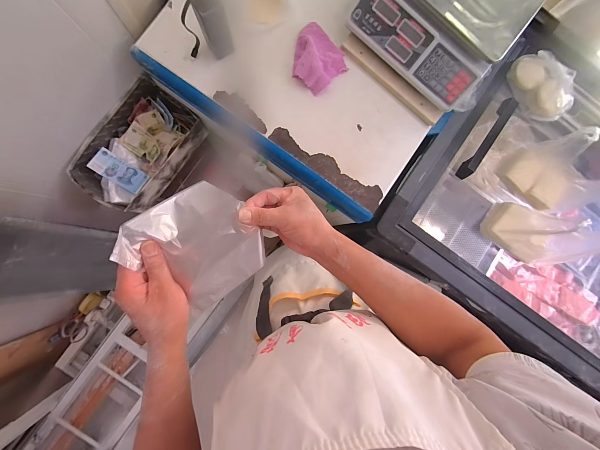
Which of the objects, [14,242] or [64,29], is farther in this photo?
[14,242]

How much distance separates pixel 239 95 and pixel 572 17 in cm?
129.1

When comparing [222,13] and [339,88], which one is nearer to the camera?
[222,13]

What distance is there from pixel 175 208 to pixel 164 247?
53 mm

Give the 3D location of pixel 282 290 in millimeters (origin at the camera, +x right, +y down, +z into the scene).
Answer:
(-35, 133, 521)

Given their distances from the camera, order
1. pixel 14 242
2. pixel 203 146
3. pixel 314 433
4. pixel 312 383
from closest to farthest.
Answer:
1. pixel 314 433
2. pixel 312 383
3. pixel 14 242
4. pixel 203 146

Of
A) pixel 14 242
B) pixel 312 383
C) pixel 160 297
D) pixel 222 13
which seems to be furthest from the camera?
pixel 14 242

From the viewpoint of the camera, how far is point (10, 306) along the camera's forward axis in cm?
90.6

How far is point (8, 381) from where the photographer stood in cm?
103.5

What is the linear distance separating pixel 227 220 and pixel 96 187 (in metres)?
0.655

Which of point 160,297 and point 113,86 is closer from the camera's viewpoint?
point 160,297

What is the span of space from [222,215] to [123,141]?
0.646 m

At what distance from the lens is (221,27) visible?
0.521m

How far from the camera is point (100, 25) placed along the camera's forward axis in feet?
1.855

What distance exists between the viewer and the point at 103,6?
0.539 m

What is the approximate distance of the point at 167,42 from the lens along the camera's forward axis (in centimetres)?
60.7

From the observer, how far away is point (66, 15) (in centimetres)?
50.9

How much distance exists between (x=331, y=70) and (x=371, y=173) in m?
0.263

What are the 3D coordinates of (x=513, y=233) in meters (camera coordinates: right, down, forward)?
(0.566, 0.023, 0.684)

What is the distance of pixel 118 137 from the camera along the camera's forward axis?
797 mm

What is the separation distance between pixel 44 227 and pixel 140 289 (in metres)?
0.616

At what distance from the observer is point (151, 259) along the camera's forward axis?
33.1 centimetres

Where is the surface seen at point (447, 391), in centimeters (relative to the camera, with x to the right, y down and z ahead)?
(14.1, 15.8, 24.6)
